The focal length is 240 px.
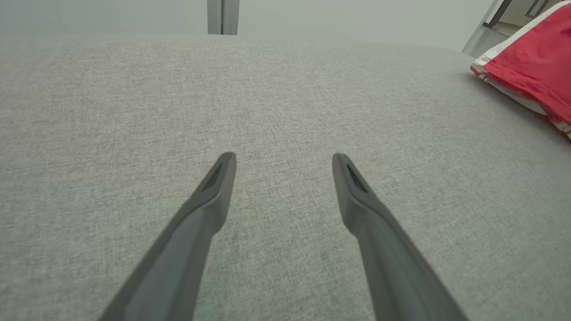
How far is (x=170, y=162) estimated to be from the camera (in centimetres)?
14.1

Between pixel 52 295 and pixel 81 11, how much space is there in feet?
1.985

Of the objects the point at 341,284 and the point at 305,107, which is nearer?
the point at 341,284

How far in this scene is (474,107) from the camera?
283 millimetres

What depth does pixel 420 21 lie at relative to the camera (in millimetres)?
796

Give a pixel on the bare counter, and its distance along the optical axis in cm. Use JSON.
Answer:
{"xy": [110, 100], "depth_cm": 16.6}

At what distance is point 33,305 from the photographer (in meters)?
0.086

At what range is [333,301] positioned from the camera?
0.113 meters

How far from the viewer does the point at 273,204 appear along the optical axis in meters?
0.137

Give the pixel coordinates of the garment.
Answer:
(547, 62)

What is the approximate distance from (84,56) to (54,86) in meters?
0.059

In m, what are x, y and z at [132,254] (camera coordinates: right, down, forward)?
(-0.069, 0.043, 0.105)

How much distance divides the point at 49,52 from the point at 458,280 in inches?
14.33

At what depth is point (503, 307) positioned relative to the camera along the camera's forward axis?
0.433 ft

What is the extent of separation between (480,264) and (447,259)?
23 millimetres

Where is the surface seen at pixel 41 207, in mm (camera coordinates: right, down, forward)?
(-119, 24, 109)

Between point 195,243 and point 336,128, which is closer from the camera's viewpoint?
point 195,243

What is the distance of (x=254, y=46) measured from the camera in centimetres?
28.4
